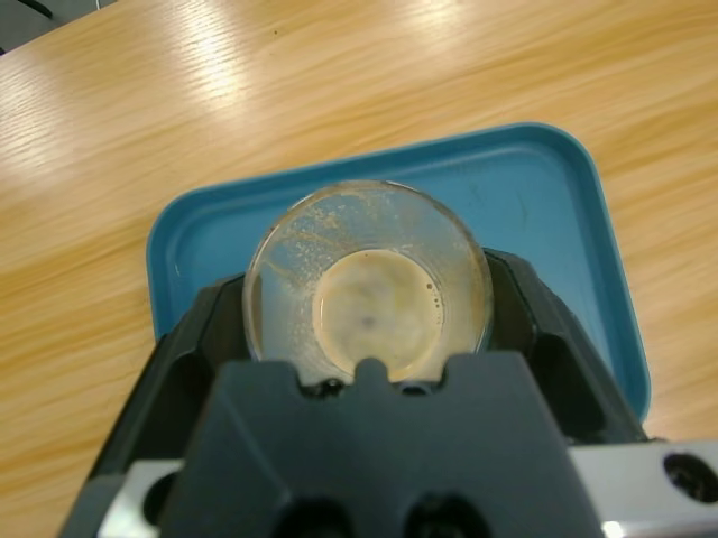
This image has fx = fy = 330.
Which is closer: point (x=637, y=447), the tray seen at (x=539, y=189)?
Point (x=637, y=447)
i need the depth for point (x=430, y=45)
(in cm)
About 20cm
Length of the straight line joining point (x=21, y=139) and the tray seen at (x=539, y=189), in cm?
About 32cm
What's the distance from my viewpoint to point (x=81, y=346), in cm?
About 19cm
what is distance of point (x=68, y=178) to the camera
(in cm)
About 20cm
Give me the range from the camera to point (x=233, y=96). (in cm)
About 20cm
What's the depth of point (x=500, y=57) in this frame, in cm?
About 19cm
